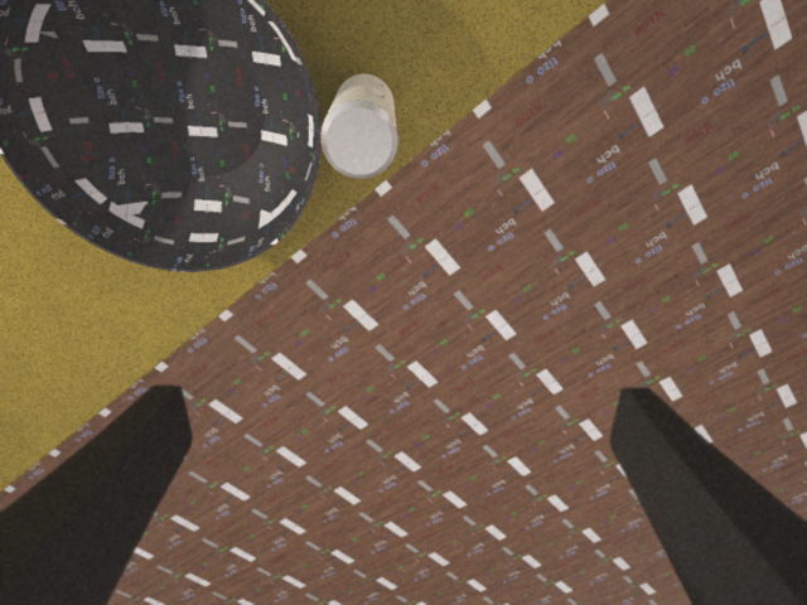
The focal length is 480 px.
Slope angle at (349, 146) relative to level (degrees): 0
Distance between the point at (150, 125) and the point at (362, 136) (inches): 9.4
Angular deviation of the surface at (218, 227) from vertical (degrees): 39
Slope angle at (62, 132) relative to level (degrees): 50
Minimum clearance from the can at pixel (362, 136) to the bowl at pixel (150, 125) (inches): 0.2
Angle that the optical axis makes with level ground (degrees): 57
